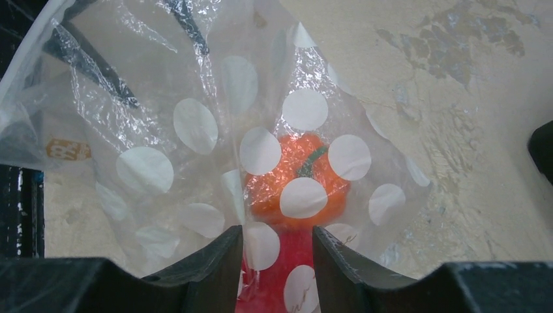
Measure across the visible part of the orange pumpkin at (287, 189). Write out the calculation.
Real span: about 5.3 cm
Opposite edges: (251, 212), (329, 164)
Span in the image = sqrt((329 - 251)^2 + (212 - 164)^2) = 92 px
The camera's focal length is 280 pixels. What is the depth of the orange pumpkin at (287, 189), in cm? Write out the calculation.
Depth = focal length * real span / span in the image = 280 * 5.3 / 92 = 16.1 cm
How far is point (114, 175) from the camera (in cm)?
16.3
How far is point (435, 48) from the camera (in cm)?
32.1
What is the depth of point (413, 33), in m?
0.327
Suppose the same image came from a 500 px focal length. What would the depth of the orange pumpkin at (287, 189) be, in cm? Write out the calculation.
Depth = focal length * real span / span in the image = 500 * 5.3 / 92 = 28.8 cm
